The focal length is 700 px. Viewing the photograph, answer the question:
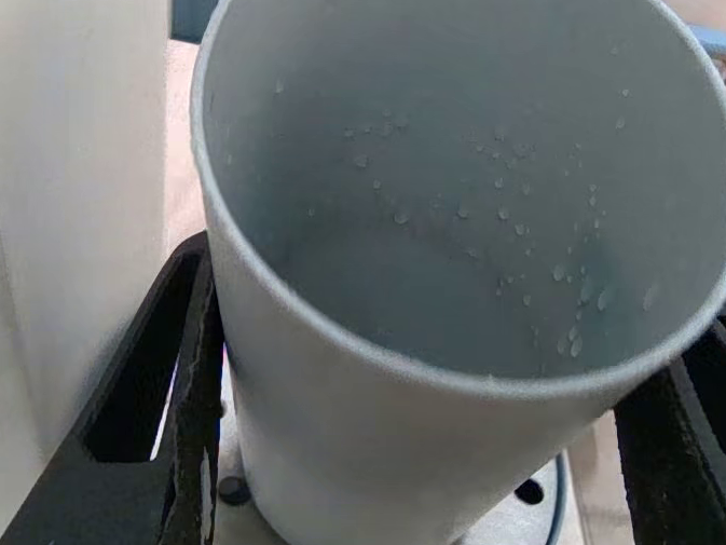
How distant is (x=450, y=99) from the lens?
12.7 cm

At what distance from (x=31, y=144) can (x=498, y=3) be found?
7.8cm

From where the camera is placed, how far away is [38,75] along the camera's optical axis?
4.26 inches

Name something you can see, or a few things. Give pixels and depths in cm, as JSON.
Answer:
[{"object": "cup", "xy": [449, 237], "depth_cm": 14.6}]

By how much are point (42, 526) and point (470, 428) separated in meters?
0.05

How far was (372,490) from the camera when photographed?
9.8 centimetres

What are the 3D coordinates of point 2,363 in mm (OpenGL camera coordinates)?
(-66, -16, -125)

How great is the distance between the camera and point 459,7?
11.3 centimetres

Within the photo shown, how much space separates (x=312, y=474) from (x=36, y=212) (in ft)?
0.21

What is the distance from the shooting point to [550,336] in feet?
0.43

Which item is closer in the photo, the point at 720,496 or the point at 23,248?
the point at 720,496

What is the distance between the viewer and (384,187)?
0.14 m

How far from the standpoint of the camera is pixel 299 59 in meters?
0.11

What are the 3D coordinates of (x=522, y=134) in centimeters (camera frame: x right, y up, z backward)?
(2.8, 2.4, -12.3)

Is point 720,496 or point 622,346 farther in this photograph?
point 622,346

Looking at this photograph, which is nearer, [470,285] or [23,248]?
[23,248]

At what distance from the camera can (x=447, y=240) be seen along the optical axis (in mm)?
147

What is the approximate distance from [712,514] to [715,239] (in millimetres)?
31
